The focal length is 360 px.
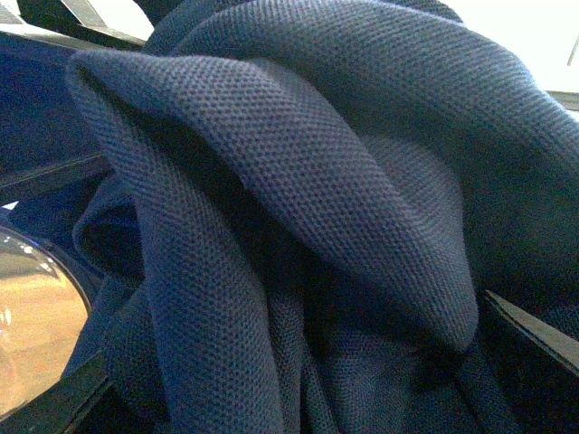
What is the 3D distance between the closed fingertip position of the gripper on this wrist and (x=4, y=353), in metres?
0.507

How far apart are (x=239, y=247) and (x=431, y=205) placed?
0.035 meters

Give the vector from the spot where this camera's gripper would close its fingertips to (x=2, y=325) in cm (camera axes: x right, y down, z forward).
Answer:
(-36.5, 10.7, 34.3)

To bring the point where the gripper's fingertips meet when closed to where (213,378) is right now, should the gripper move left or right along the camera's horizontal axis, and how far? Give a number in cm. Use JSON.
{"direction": "left", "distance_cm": 2.0}

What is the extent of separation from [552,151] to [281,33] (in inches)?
2.02

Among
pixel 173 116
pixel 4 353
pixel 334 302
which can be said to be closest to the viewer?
pixel 173 116

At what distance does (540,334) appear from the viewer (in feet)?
0.249

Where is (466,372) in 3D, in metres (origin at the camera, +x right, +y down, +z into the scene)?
(0.043, 0.037, 0.088)

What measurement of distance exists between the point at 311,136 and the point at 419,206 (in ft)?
0.078

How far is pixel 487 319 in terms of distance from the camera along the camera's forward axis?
0.303 ft

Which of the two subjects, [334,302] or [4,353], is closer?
[334,302]

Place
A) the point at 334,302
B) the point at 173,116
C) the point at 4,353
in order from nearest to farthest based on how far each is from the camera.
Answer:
the point at 173,116 < the point at 334,302 < the point at 4,353

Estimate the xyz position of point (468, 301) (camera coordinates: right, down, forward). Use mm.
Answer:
(35, 16, 71)

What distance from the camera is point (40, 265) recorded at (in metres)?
0.480

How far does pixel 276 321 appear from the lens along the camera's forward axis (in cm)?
6.7

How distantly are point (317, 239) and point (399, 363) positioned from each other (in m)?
0.046

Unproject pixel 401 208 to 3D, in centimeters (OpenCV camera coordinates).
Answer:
(1.9, -0.2, 6.0)

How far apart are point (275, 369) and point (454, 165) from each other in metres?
0.051

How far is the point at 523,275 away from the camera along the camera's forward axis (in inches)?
3.38

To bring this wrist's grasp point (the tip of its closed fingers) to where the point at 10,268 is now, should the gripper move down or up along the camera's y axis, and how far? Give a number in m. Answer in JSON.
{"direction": "down", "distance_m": 0.039}

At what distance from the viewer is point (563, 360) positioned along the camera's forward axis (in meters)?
0.070

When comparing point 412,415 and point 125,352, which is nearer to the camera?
point 125,352

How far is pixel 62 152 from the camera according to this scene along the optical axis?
0.092 metres

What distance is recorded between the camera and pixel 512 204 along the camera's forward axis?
7.5cm

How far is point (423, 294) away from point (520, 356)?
3.7cm

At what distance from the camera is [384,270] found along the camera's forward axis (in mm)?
62
